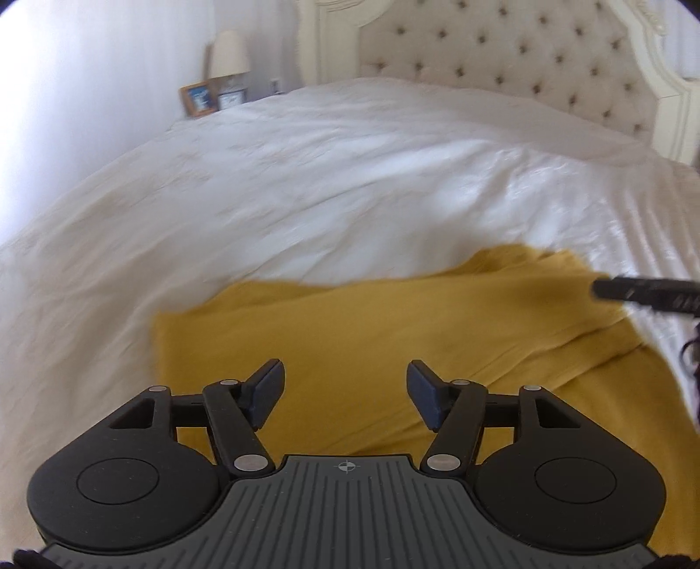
What depth does the camera see the spot at pixel 153,121 at in metres? Answer in JSON.
Answer:
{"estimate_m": 1.131}
What's the spatial distance between the spot at pixel 236,210 and the spot at pixel 589,112 in metres? Answer in JSON.
Answer:
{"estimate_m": 1.334}
how far away is the spot at pixel 271,232 from the camera in this shot
(Unit: metres) Answer in JSON.
Answer:
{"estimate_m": 0.326}
